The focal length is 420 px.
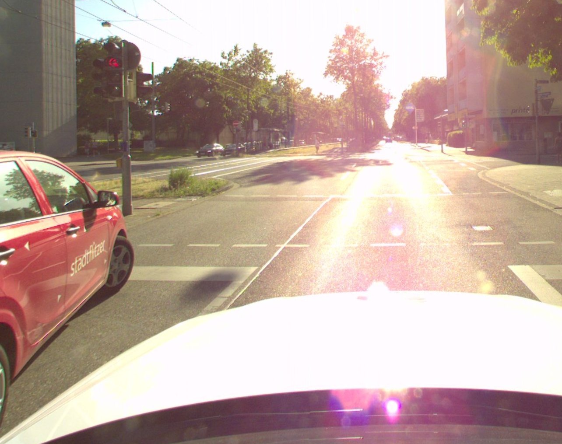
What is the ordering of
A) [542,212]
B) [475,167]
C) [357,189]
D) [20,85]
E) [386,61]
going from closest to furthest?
[542,212], [357,189], [475,167], [386,61], [20,85]

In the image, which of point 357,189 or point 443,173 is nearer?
point 357,189

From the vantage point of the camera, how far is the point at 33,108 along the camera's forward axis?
49.8 metres

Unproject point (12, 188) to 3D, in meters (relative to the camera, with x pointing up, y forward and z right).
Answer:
(0.24, 3.10, -1.58)

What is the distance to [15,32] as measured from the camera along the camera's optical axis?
4878 cm

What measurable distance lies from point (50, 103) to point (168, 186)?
43573mm

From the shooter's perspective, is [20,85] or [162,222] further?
[20,85]

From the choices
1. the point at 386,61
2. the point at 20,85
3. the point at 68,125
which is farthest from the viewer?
the point at 68,125

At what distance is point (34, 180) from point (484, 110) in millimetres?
38499

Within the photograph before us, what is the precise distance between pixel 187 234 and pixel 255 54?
44.3m

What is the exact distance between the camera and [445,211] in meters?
8.08

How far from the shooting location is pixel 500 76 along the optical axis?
3338 cm

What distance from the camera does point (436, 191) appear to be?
35.8ft

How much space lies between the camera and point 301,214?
8.74 m

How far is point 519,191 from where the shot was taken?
387 inches

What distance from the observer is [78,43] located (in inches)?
2586

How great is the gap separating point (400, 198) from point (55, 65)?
51369 millimetres

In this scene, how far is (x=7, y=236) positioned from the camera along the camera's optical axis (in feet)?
8.99

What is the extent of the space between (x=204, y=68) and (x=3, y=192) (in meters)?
77.5

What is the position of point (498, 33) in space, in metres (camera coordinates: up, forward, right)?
(5.73, 11.58, 6.84)

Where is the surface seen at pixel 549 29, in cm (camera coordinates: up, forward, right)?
(479, 914, 691)

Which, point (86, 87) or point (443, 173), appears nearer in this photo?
point (443, 173)

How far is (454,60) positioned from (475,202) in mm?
37968
